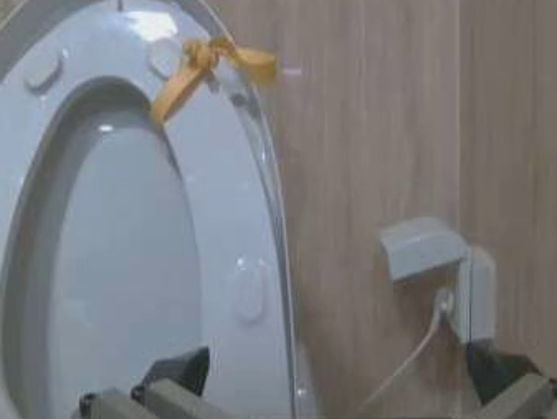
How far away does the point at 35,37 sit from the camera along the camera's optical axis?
619 millimetres

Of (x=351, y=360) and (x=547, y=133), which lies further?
(x=351, y=360)

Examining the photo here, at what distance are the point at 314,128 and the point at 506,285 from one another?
35.9 cm

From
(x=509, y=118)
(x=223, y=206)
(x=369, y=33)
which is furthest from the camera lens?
(x=369, y=33)

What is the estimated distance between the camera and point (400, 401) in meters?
0.915

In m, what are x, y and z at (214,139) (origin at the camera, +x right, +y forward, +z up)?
(-0.066, 0.566, 0.055)

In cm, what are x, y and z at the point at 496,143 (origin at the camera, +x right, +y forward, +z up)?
(30.9, 73.3, 7.0)

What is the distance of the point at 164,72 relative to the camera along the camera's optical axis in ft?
1.910

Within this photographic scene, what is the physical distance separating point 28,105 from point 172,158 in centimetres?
15.5

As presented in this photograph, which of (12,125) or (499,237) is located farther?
(499,237)

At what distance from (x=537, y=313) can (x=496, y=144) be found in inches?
7.71

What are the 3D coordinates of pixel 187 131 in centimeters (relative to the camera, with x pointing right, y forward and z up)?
(-9.4, 57.1, 6.2)

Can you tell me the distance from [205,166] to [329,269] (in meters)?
0.406

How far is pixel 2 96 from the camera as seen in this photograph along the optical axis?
59.8 centimetres

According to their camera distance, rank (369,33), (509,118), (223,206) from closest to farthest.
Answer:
(223,206)
(509,118)
(369,33)

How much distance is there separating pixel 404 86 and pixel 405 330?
31.2cm

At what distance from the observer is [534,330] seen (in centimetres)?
63.6

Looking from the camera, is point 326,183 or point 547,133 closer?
point 547,133

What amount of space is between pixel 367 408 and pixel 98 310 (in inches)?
19.60

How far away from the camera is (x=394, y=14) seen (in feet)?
2.862

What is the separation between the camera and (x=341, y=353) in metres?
0.926

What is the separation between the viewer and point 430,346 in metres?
0.903

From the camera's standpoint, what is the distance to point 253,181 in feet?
1.819
